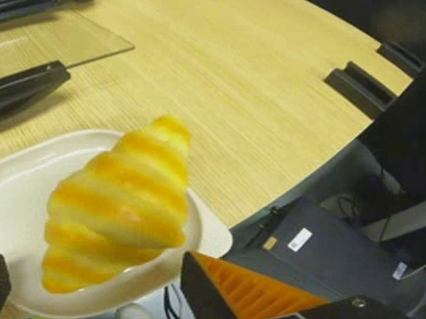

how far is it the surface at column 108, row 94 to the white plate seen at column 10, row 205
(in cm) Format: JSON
{"estimate_cm": 13.8}
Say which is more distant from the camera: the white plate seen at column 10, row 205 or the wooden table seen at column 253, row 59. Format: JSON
{"estimate": "wooden table"}
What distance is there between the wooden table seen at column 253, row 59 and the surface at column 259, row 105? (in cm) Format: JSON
{"estimate_cm": 8.1}
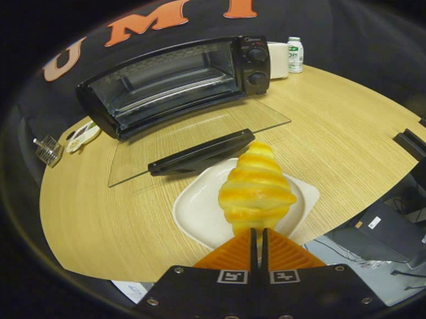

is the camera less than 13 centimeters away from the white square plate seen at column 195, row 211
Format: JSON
{"estimate": false}
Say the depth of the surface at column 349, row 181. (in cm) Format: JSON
{"estimate_cm": 18.3}
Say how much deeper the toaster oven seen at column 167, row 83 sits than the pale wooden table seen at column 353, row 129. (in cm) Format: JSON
{"estimate_cm": 21.4}
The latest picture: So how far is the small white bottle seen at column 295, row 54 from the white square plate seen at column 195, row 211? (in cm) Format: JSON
{"estimate_cm": 63.4}
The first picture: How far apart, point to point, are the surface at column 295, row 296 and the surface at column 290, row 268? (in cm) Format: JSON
{"estimate_cm": 54.0}
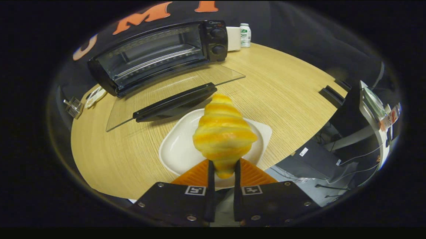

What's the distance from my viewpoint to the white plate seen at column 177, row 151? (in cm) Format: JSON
{"estimate_cm": 18.2}
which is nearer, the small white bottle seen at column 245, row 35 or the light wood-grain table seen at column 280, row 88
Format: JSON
{"estimate": "light wood-grain table"}
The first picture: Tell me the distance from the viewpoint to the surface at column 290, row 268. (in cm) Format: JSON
{"estimate_cm": 60.5}
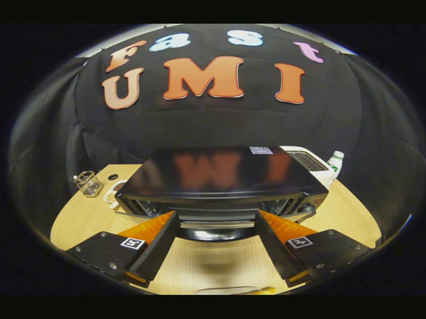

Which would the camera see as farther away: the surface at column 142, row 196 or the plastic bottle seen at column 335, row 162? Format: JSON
{"estimate": "plastic bottle seen at column 335, row 162"}
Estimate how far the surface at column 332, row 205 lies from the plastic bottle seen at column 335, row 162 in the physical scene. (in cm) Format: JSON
{"estimate_cm": 18.5}
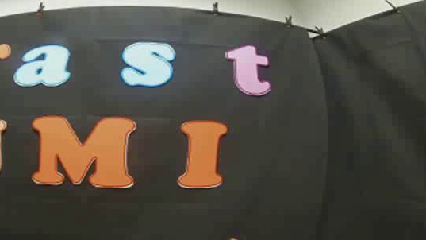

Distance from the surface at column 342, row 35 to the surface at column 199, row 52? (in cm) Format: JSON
{"estimate_cm": 79.4}
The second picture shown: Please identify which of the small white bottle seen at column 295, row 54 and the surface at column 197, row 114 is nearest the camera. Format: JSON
{"estimate": "surface at column 197, row 114"}
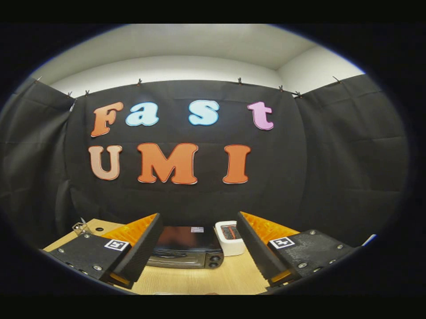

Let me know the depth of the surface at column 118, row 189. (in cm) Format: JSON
{"estimate_cm": 83.9}
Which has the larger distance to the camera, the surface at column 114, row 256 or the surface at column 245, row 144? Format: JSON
{"estimate": "surface at column 245, row 144"}
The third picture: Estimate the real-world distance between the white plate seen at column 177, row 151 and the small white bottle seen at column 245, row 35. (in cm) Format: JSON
{"estimate_cm": 63.6}
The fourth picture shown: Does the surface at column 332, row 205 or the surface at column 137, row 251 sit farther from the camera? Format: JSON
{"estimate": "surface at column 332, row 205"}
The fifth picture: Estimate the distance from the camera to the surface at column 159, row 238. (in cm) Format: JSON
{"estimate_cm": 87.2}
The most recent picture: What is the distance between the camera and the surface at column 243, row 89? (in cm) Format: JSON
{"estimate_cm": 104.2}
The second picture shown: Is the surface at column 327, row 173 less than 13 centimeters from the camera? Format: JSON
{"estimate": false}
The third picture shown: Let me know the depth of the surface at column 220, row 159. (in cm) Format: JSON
{"estimate_cm": 11.8}
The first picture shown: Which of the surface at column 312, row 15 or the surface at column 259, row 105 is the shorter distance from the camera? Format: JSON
{"estimate": "surface at column 259, row 105"}
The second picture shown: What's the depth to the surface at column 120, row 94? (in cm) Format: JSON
{"estimate_cm": 41.1}
